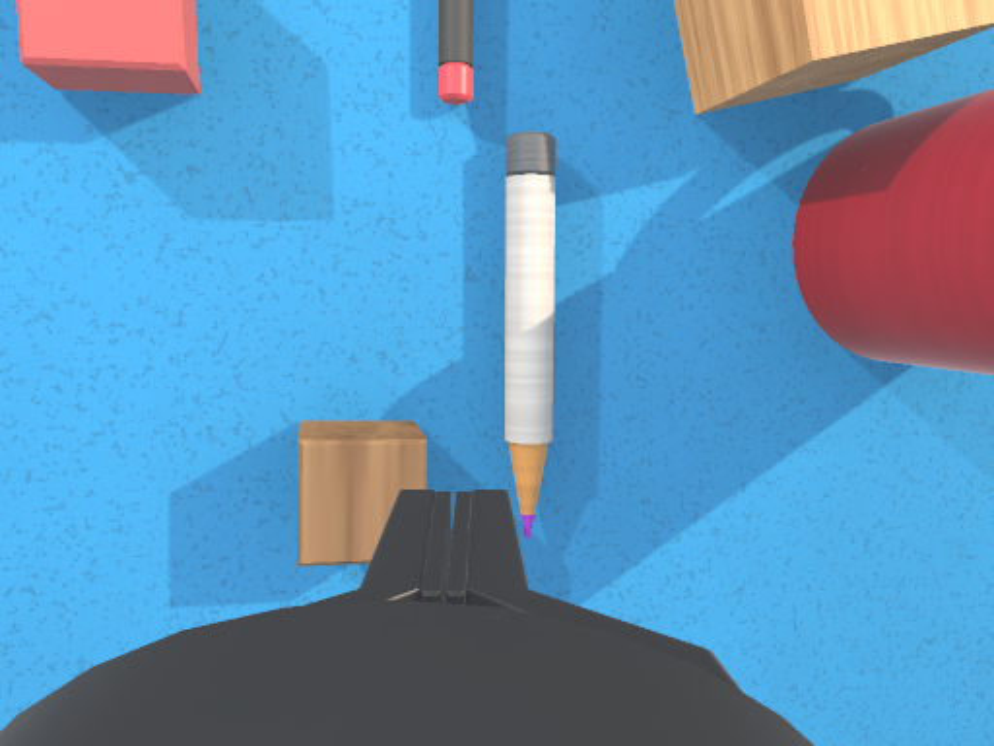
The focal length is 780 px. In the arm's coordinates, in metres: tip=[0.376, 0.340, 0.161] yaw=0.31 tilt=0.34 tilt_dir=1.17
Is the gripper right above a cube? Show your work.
Cube: at (352, 484)
Spot straight below the gripper: (403, 457)
Error right in the image: about -0.012 m
Error up in the image: about -0.006 m
Image right, in the arm's axes = (cos(yaw), sin(yaw)) = (cos(0.31), sin(0.31)) = (0.952, 0.305)
Image up, in the arm's axes = (-sin(yaw), cos(yaw)) = (-0.305, 0.952)
Move = error right * image right + error up * image up = -0.012 * (0.952, 0.305) + (-0.006) * (-0.305, 0.952) = (-0.010, -0.009) m
Target = tip + move = (0.376, 0.340) + (-0.010, -0.009) = (0.366, 0.331) m
Length of the move = sqrt((-0.010)^2 + (-0.009)^2) = 0.013 m
Lined up (within 0.02 m)? 0.013 < 0.02, so yes
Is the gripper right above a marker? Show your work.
Marker: at (529, 311)
Spot straight below the gripper: (403, 457)
Error right in the image: about 0.033 m
Error up in the image: about 0.032 m
Image right, in the arm's axes = (cos(yaw), sin(yaw)) = (cos(0.31), sin(0.31)) = (0.952, 0.305)
Image up, in the arm's axes = (-sin(yaw), cos(yaw)) = (-0.305, 0.952)
Move = error right * image right + error up * image up = 0.033 * (0.952, 0.305) + 0.032 * (-0.305, 0.952) = (0.022, 0.041) m
Target = tip + move = (0.376, 0.340) + (0.022, 0.041) = (0.398, 0.381) m
Length of the move = sqrt(0.022^2 + 0.041^2) = 0.047 m
Lined up (within 0.02 m)? 0.047 >= 0.02, so no
